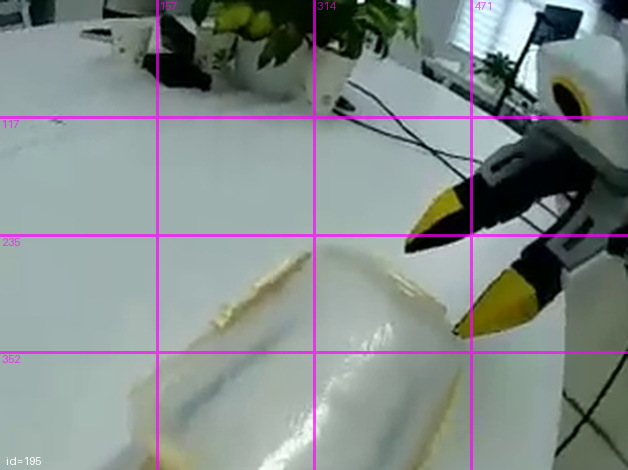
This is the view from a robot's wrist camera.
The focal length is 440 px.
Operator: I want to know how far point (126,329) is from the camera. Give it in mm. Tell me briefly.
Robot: Along the camera's viewing axis, point (126,329) is 240 millimetres out.
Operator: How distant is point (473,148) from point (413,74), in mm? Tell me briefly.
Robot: From point (413,74) to point (473,148) it is 784 millimetres.
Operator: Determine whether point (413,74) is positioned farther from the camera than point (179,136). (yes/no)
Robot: Yes.
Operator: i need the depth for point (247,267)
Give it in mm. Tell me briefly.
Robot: Point (247,267) lies at roughly 327 millimetres from the camera.
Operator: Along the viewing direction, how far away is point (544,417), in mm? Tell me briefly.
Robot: The distance between the lens and point (544,417) is 332 millimetres.
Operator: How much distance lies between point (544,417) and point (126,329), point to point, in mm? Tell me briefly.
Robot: Point (126,329) lies at a distance from point (544,417) of about 359 millimetres.
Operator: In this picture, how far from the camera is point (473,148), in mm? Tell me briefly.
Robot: Seen from the camera, point (473,148) lies at a depth of 958 millimetres.
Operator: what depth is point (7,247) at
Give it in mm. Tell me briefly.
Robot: The camera is separated from point (7,247) by 253 millimetres.
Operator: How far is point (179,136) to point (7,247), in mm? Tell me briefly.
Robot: The segment joining point (179,136) and point (7,247) has a length of 259 millimetres.
